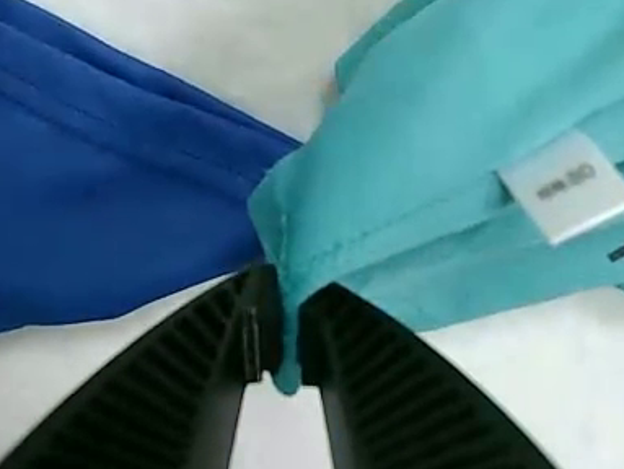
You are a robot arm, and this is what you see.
**How much distance lies between point (158, 183) and point (48, 129), point to point? [metres] Digits only.**
0.031

**does point (158, 183) sit further than 0.078 meters away from the lens
Reply YES or NO.**
YES.

**Tell me the distance from the viewpoint to point (522, 253). [metres] Digits only.**
0.162

**Of the two, point (204, 43) and point (253, 468), which one is farther back?**
point (253, 468)

**Next, the distance between point (253, 468) and point (116, 303). [metres] Digits only.**
0.064

